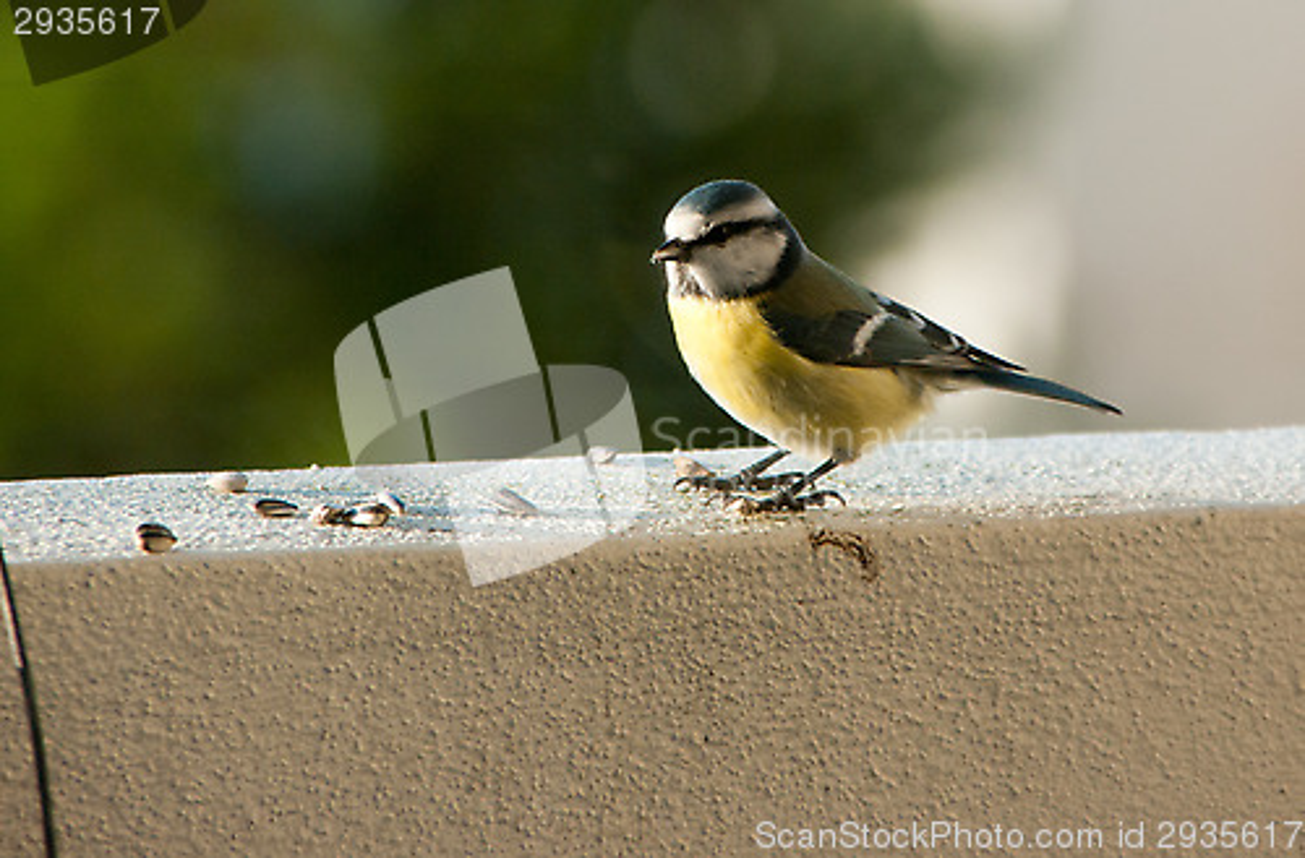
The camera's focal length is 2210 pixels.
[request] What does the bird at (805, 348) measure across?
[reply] About 5.4 cm
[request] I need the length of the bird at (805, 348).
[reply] About 10.5 cm
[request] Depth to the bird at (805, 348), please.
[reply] About 46.6 cm
